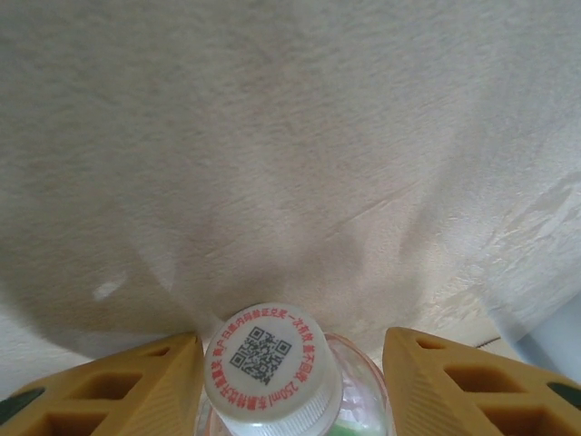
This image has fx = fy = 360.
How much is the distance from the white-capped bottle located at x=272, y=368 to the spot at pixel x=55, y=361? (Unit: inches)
1.8 in

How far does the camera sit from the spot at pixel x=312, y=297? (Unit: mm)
104 mm

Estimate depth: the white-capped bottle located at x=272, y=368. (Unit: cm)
7.6 cm

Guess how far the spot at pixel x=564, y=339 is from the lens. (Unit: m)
0.585 m

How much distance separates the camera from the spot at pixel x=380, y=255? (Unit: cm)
10.0 cm

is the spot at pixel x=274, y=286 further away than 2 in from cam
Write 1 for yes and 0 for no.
1

